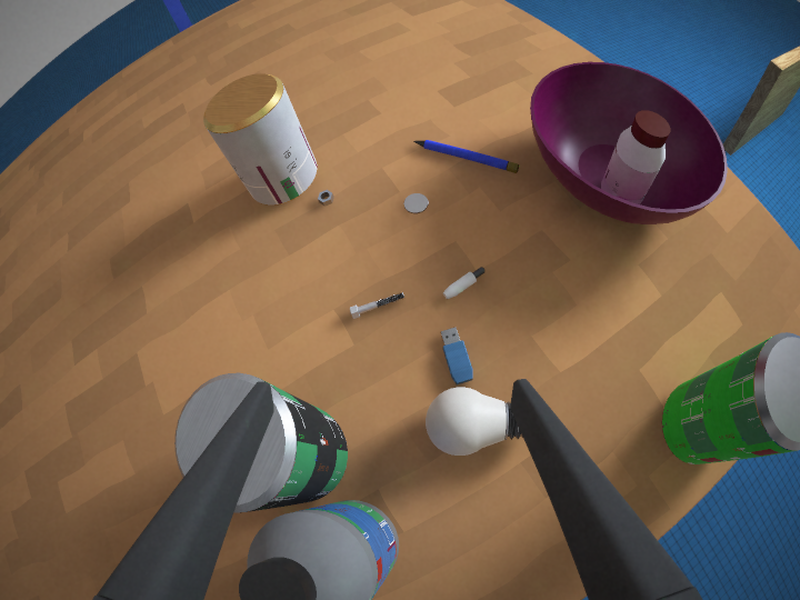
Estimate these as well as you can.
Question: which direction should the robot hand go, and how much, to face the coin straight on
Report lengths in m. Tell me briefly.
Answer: Just 0.023 metres right and 0.039 metres up.

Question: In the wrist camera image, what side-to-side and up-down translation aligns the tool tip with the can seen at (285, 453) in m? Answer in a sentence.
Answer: Slide 0.051 metres left and 0.054 metres down.

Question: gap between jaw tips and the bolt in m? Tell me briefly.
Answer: About 0.188 metres straight-line.

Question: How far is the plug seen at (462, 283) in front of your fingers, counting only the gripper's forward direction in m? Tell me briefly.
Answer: About 0.184 metres, forward only.

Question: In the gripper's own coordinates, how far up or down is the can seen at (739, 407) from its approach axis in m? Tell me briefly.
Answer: 0.033 metres down in the wrist view.

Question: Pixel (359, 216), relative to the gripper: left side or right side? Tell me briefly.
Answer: Left, no doubt.

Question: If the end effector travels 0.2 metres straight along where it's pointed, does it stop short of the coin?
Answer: yep

